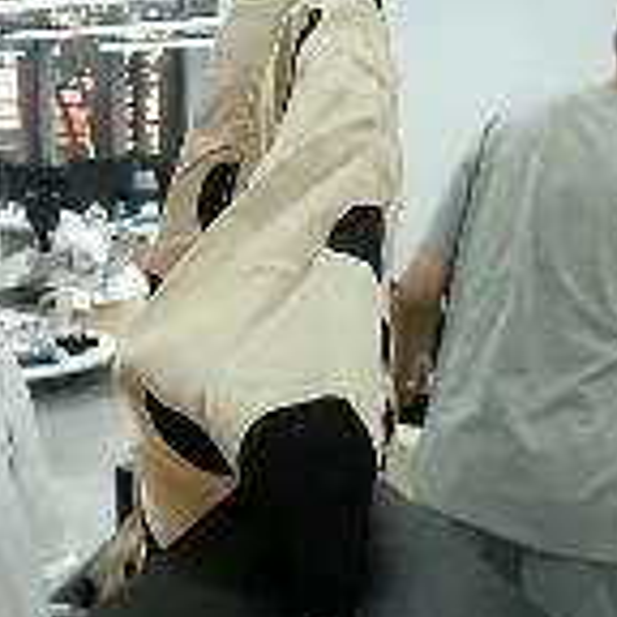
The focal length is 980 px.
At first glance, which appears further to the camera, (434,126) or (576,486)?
(434,126)

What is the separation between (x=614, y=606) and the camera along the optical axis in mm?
1102

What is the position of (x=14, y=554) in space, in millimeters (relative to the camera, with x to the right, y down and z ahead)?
(-214, 180, 712)

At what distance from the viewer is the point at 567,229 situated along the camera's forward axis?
111.9 centimetres

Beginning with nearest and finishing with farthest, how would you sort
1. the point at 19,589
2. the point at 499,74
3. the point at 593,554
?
the point at 19,589 → the point at 593,554 → the point at 499,74

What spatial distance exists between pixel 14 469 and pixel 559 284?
2.138 feet

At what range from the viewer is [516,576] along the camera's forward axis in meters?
1.156

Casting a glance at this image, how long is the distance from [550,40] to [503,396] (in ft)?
6.557

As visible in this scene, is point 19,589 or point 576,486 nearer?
point 19,589

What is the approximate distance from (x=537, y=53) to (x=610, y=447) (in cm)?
203.4

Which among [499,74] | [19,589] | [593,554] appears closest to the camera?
[19,589]

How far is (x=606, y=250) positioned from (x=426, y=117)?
1958 mm

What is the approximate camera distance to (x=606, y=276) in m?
1.107

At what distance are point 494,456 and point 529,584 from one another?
0.155 m

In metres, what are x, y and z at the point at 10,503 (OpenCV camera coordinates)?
(-0.218, 0.143, 0.716)

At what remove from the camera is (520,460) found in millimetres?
1137

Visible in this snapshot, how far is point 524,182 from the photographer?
1.158 m

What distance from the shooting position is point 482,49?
295.1 cm

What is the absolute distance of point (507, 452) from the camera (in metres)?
1.148

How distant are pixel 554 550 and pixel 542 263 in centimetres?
33.0

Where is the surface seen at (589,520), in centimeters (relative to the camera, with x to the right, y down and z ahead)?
(31.8, 24.0, 110.5)

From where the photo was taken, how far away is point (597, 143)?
3.669 feet
